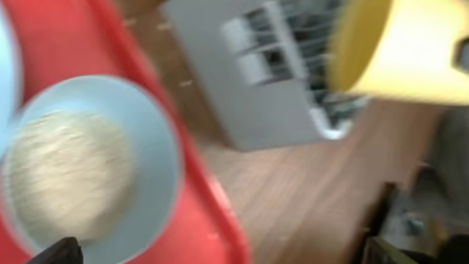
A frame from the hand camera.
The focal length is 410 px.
The small yellow cup within 0.09 m of the fingers' ends? Write 1 for yes and 0 for no.
0

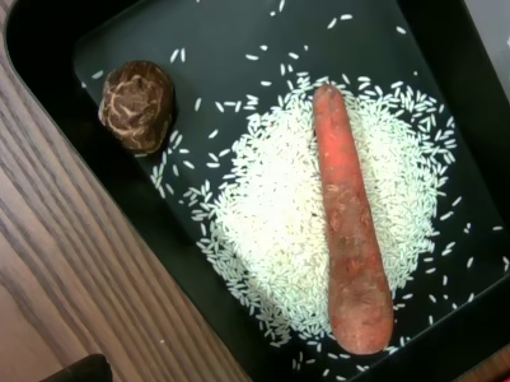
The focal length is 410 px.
The black tray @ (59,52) within 0.11 m of the fingers' ends? Write 1 for yes and 0 for no.
0

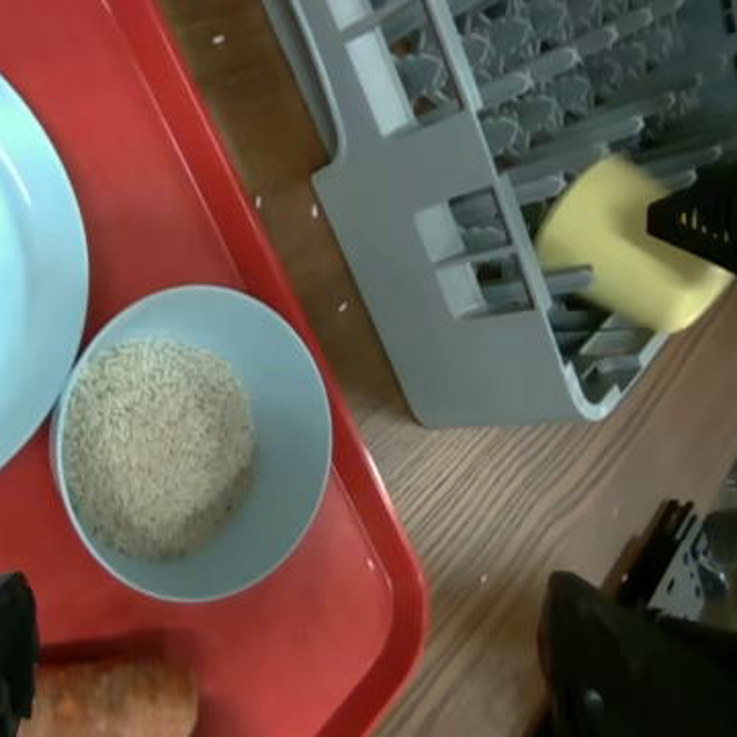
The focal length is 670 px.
The bowl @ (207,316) within 0.08 m of the fingers' ends? Write 1 for yes and 0 for no.
0

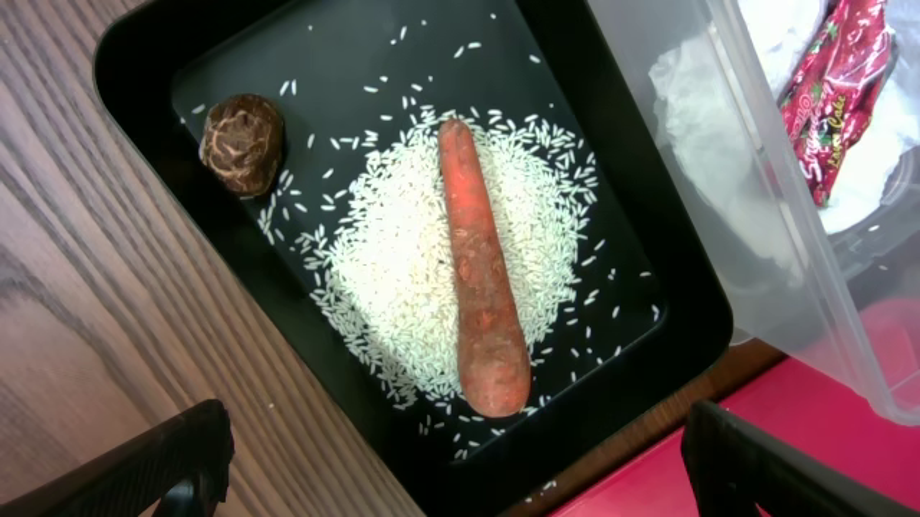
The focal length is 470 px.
The orange carrot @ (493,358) within 0.24 m of the fingers' ends? Write 1 for yes and 0 for no.
1

